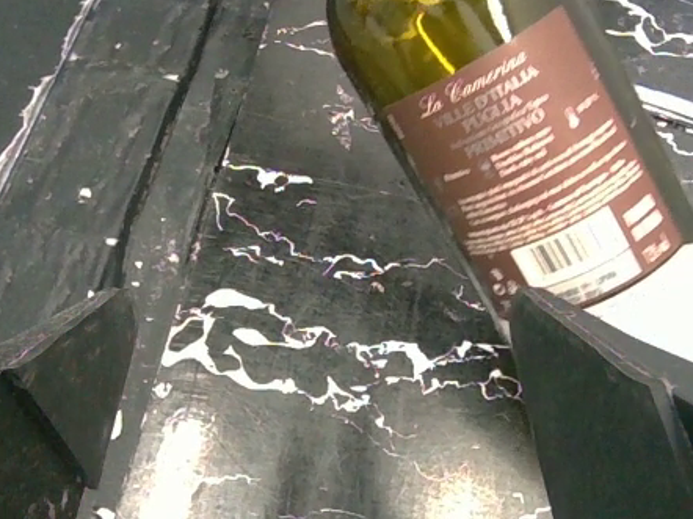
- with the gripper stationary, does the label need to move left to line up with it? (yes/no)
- Yes
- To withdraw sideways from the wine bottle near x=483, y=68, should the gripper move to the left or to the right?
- Left
